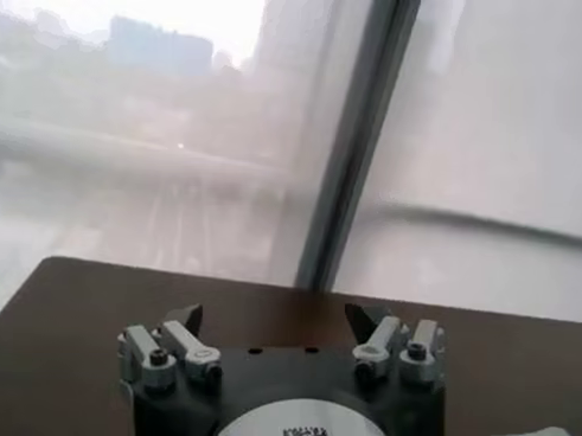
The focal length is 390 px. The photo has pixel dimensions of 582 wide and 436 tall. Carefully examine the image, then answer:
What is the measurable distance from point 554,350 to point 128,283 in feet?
2.56

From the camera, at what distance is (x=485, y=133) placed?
0.94 m

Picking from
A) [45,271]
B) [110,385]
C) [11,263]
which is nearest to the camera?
[110,385]

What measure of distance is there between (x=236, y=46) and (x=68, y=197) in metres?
0.46

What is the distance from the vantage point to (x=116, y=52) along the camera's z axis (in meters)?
0.69

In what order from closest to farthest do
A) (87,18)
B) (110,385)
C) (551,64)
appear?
1. (110,385)
2. (87,18)
3. (551,64)

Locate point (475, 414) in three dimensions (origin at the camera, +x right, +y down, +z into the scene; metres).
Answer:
(0.248, 0.265, 0.542)

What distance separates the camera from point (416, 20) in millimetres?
809

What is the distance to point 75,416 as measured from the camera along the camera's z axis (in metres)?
0.37

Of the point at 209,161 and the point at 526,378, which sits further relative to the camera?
the point at 209,161

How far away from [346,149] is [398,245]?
0.29 meters

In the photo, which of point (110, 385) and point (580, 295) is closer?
point (110, 385)

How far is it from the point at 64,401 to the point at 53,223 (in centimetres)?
50.4

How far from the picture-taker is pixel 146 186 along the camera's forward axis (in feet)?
2.61

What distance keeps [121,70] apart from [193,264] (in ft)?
1.41

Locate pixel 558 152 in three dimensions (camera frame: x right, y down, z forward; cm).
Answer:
(65.1, -16.0, 99.7)

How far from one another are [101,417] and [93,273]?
28.5cm

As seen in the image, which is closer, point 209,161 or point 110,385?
point 110,385

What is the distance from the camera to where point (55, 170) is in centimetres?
74.3

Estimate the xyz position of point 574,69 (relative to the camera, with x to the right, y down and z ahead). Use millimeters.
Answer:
(631, -333, 918)

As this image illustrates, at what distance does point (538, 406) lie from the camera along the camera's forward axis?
0.59 m

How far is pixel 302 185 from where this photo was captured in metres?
0.88

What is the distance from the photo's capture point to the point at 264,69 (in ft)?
2.52
